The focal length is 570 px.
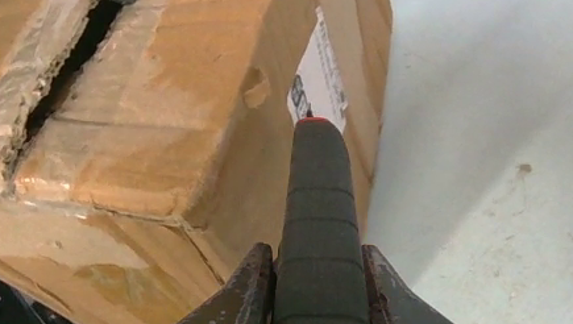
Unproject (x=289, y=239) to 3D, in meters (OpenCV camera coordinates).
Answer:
(0.001, 0.017, 0.124)

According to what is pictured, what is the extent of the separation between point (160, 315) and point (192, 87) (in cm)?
11.1

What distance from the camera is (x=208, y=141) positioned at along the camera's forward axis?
0.183m

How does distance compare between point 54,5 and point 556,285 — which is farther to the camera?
point 556,285

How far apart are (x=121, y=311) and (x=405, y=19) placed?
0.347m

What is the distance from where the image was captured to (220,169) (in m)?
0.183

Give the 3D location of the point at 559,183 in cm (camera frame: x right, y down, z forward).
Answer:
(18.4, 1.5, 37.0)

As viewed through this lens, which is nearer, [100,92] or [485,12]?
[100,92]

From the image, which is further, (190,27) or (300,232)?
(190,27)

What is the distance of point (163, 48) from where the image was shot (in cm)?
21.5

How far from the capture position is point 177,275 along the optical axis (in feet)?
0.691

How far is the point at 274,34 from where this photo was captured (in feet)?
0.720

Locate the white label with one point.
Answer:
(326, 73)

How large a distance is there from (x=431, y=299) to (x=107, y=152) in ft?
0.767

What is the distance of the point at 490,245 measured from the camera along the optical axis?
35.6 cm

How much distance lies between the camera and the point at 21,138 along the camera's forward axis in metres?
0.199

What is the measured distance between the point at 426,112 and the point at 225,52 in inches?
10.10

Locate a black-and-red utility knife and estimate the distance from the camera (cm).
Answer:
[320, 206], 13.3 cm

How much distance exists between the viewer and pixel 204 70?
0.202 m
